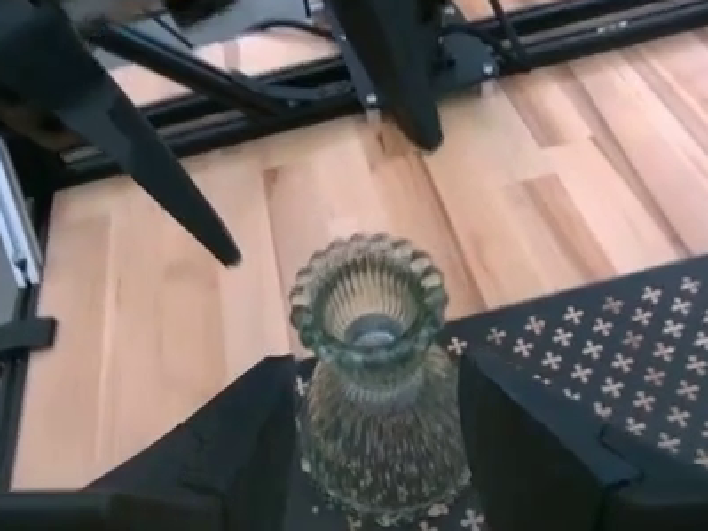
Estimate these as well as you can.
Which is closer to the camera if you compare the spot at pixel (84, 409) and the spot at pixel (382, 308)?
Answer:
The spot at pixel (382, 308)
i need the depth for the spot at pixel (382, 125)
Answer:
528 millimetres
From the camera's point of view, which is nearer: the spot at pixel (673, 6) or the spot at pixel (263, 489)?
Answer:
The spot at pixel (263, 489)
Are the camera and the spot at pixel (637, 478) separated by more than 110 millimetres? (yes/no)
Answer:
No
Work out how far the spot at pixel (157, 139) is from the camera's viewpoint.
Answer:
145 millimetres
